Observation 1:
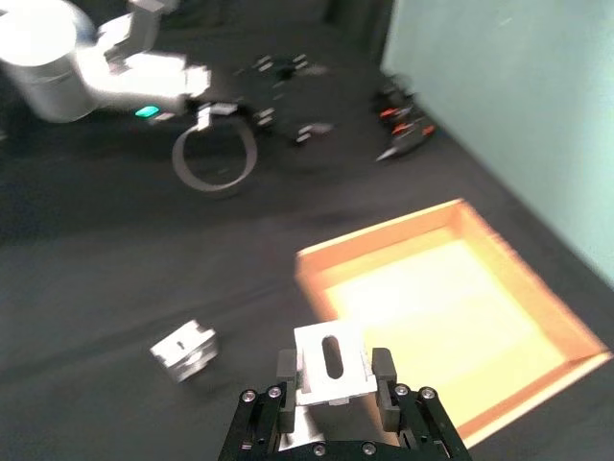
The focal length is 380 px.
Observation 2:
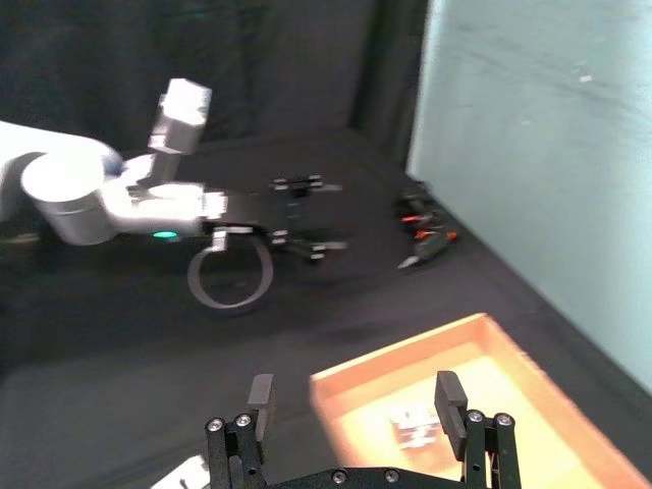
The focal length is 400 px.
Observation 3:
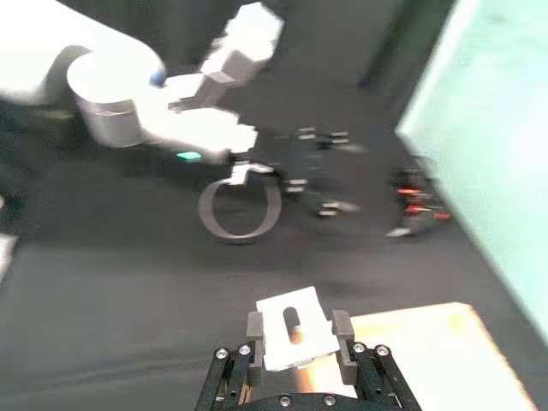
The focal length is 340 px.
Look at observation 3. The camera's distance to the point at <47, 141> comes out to 101.6cm.
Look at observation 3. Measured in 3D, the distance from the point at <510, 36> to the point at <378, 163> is 49.5cm.
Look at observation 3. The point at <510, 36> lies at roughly 75.5cm from the camera.
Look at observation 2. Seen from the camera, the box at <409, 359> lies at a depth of 41.3cm.
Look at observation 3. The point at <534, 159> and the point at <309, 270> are 60.8cm apart.
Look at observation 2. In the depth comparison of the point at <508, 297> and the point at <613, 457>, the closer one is the point at <613, 457>.
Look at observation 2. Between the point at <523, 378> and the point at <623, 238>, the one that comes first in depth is the point at <523, 378>.
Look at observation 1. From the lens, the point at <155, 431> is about 28.0cm away.
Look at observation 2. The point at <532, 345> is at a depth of 45.3cm.
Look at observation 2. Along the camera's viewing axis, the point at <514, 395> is 40.0cm out.
